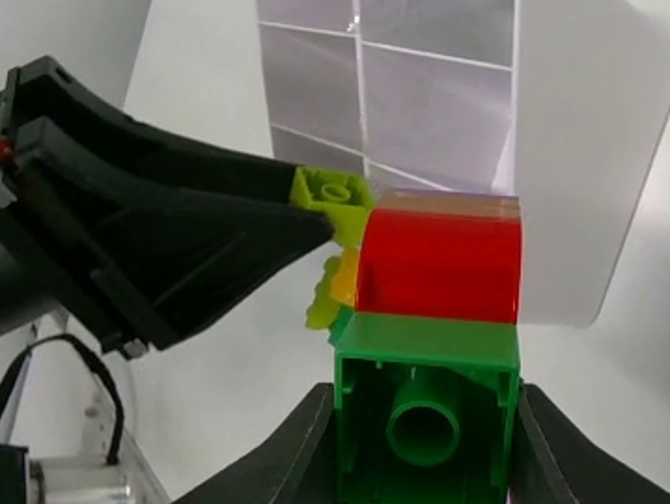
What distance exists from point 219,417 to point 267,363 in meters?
0.082

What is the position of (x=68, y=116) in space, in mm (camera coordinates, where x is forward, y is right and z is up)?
(306, -103, 52)

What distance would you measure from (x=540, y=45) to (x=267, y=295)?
14.07 inches

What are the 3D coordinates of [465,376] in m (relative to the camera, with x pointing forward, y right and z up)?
(0.129, 0.023, -0.022)

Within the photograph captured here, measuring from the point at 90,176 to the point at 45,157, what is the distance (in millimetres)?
16

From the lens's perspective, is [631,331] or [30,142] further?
[631,331]

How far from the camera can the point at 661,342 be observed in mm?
316

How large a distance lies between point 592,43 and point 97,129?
19.7cm

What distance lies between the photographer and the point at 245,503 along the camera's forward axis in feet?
0.284

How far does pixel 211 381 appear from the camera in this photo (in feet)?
2.064

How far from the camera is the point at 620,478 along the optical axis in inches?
3.45

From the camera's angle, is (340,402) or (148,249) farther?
(148,249)

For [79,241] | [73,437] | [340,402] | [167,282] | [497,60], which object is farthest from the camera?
[73,437]

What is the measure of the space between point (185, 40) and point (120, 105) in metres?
0.230

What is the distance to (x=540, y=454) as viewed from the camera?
0.098 m

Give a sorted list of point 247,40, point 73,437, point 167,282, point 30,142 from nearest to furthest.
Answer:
point 30,142, point 167,282, point 247,40, point 73,437

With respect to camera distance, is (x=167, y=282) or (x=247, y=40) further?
(x=247, y=40)

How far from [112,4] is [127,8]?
1.7 cm

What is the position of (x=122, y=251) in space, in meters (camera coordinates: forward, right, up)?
(0.290, -0.079, 0.000)

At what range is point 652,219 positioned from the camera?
12.90 inches

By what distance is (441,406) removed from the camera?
0.120 meters

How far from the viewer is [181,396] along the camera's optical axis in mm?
666

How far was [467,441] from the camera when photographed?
0.130 metres
